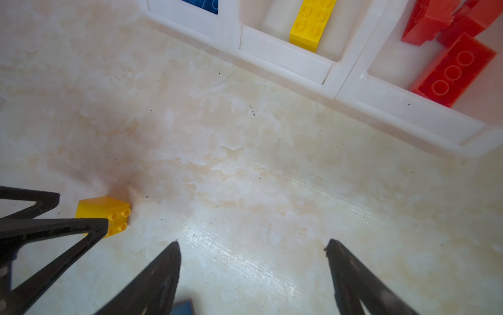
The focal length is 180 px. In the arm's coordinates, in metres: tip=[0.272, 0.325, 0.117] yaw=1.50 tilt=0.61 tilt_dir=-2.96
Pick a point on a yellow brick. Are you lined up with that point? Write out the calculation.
Yellow brick: at (315, 12)
Where the gripper would land if it went straight down: (267, 211)
Offset right in the image: about 0.053 m
Offset up in the image: about 0.193 m
Image right, in the arm's axes = (cos(yaw), sin(yaw)) = (cos(1.50), sin(1.50)) = (0.071, 0.997)
Image up, in the arm's axes = (-sin(yaw), cos(yaw)) = (-0.997, 0.071)
Move = offset right * image right + offset up * image up = 0.053 * (0.071, 0.997) + 0.193 * (-0.997, 0.071) = (-0.189, 0.067) m
New position = tip + move = (0.272, 0.325) + (-0.189, 0.067) = (0.083, 0.392) m
Length of the move = sqrt((-0.189)^2 + 0.067^2) = 0.201 m
Lined up (within 0.02 m)? 0.201 >= 0.02, so no
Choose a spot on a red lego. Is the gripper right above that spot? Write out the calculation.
Red lego: at (453, 70)
Where the gripper would land if it went straight down: (267, 211)
Offset right in the image: about 0.171 m
Offset up in the image: about 0.124 m
Image right, in the arm's axes = (cos(yaw), sin(yaw)) = (cos(1.50), sin(1.50)) = (0.071, 0.997)
Image up, in the arm's axes = (-sin(yaw), cos(yaw)) = (-0.997, 0.071)
Move = offset right * image right + offset up * image up = 0.171 * (0.071, 0.997) + 0.124 * (-0.997, 0.071) = (-0.111, 0.179) m
New position = tip + move = (0.272, 0.325) + (-0.111, 0.179) = (0.161, 0.504) m
Length of the move = sqrt((-0.111)^2 + 0.179^2) = 0.211 m
Lined up (within 0.02 m)? 0.211 >= 0.02, so no
